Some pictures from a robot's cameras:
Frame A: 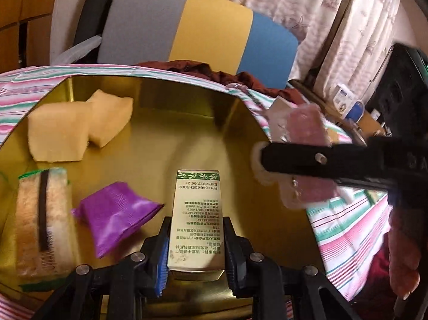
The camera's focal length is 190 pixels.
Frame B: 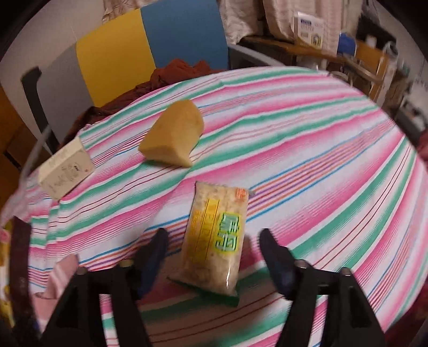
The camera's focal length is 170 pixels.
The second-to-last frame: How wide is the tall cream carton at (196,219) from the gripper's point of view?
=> The tall cream carton at (196,219): about 1.2 inches.
